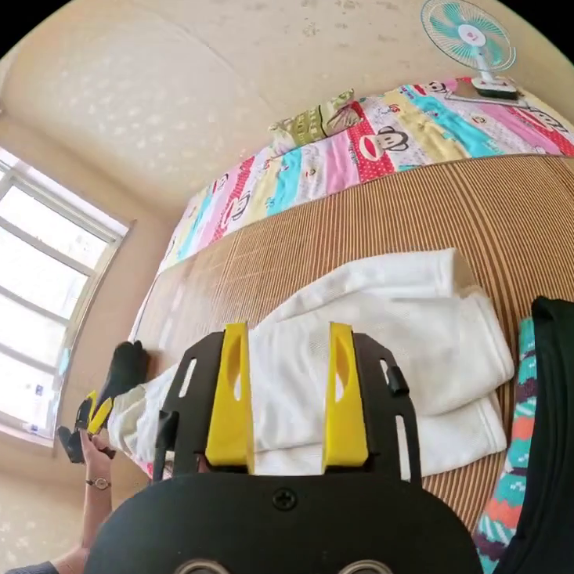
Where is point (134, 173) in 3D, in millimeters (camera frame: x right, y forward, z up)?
(-1216, 1442, 988)

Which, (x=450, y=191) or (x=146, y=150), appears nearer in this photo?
(x=450, y=191)

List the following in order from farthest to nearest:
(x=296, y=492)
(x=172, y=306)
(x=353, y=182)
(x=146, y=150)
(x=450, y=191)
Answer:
(x=146, y=150) > (x=172, y=306) > (x=353, y=182) > (x=450, y=191) > (x=296, y=492)

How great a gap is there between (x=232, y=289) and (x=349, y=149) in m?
0.679

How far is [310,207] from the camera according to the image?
0.676 m

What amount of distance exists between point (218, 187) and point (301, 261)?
114.2cm

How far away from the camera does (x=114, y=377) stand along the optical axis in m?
0.680

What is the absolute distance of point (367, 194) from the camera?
1.844 feet

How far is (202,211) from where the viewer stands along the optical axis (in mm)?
1346

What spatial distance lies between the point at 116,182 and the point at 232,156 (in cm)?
113.6

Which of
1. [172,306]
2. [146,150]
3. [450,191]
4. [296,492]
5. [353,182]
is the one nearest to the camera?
[296,492]

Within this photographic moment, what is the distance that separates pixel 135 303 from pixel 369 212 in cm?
171.8

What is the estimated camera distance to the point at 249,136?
1218mm

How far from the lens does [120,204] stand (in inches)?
61.53

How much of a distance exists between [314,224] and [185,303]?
1.929 feet

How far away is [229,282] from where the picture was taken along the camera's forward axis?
718 millimetres

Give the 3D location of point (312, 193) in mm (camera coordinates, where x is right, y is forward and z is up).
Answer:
(86, 715, 315)

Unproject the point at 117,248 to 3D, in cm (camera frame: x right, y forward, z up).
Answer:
(-137.2, 149.5, 37.6)

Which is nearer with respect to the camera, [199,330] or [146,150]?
[199,330]

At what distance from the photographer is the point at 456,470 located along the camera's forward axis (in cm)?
17.6

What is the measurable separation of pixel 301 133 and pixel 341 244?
2.584ft

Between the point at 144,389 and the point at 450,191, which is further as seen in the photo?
the point at 144,389

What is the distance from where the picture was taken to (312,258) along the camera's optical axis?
21.88 inches
